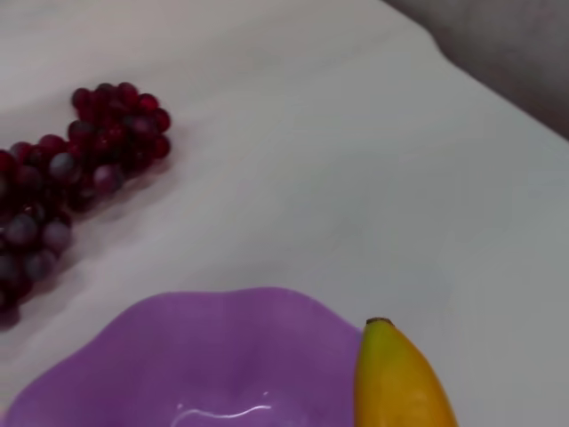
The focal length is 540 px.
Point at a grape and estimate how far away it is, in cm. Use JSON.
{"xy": [67, 173], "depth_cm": 33.6}
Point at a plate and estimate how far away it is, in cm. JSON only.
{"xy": [196, 356], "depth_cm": 28.9}
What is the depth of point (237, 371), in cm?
29.6
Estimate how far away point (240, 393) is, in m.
0.298
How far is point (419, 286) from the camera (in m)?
0.365
